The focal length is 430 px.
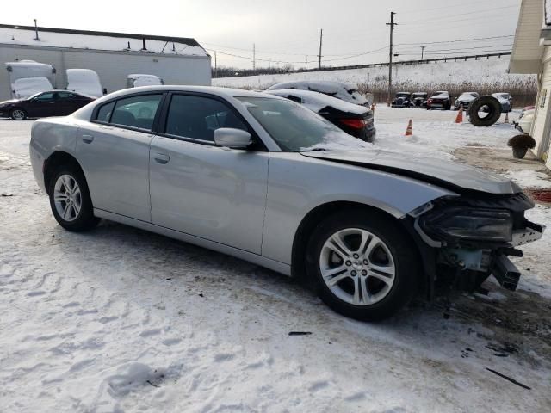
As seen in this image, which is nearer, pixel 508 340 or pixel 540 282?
pixel 508 340

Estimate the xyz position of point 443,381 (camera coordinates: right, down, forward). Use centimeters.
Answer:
(91, 95, 231)

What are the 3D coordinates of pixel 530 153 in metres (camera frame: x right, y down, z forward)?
(7.47, -1.55, 12.45)

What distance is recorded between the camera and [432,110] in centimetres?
3650

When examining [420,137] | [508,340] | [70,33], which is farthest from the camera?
[70,33]

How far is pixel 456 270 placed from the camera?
2.66 metres

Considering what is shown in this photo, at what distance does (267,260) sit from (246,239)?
221 millimetres

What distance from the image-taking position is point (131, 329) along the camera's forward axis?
104 inches

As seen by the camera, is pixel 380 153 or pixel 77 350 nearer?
pixel 77 350

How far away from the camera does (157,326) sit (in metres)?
2.70

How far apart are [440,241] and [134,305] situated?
2.06 m

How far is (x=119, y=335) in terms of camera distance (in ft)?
8.45

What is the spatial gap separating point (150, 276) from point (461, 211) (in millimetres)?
2365

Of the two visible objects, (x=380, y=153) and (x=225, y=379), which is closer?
(x=225, y=379)

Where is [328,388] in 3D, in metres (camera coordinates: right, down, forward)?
(0.27, 0.94, 2.20)

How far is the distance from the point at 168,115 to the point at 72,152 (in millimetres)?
1187

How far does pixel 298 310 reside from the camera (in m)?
3.00

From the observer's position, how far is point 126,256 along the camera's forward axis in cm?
384

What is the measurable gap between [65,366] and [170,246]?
1924 millimetres

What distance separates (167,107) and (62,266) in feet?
5.32

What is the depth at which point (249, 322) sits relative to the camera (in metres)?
2.81

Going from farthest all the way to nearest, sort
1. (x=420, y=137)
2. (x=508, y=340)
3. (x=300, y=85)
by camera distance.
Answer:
(x=420, y=137) → (x=300, y=85) → (x=508, y=340)

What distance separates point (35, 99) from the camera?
18.9 m
